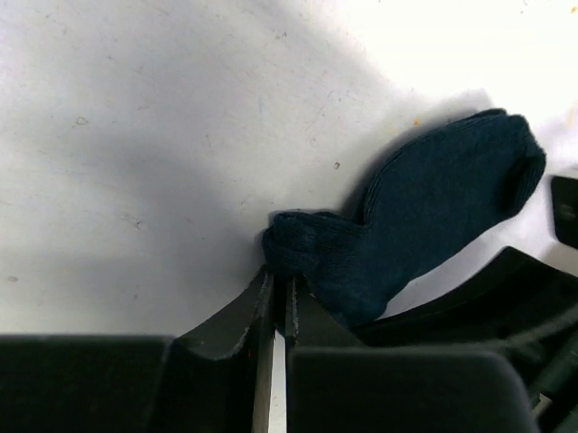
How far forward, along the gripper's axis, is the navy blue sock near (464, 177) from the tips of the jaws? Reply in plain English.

Still 51 millimeters.

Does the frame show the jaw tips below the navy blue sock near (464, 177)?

Yes.

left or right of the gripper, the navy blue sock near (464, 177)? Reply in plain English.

Going by the photo, right.

